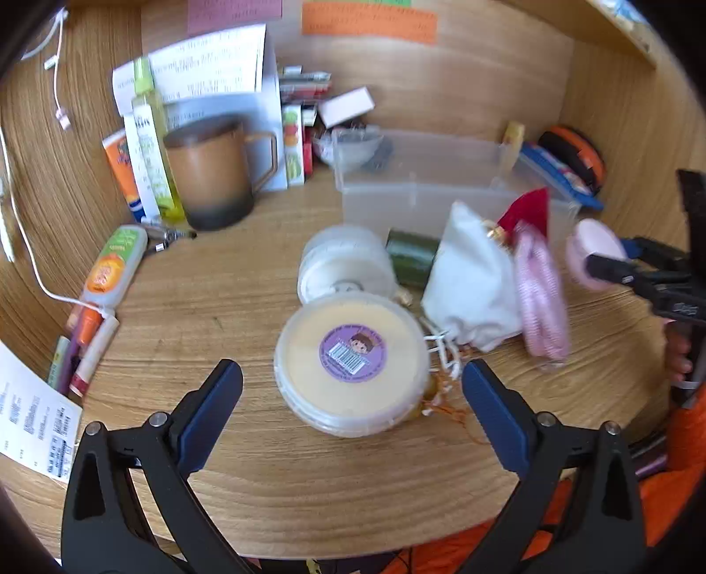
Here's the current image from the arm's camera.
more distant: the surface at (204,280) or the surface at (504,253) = surface at (204,280)
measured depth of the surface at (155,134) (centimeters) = 19.9
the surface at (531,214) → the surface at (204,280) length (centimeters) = 31.0
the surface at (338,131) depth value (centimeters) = 29.6
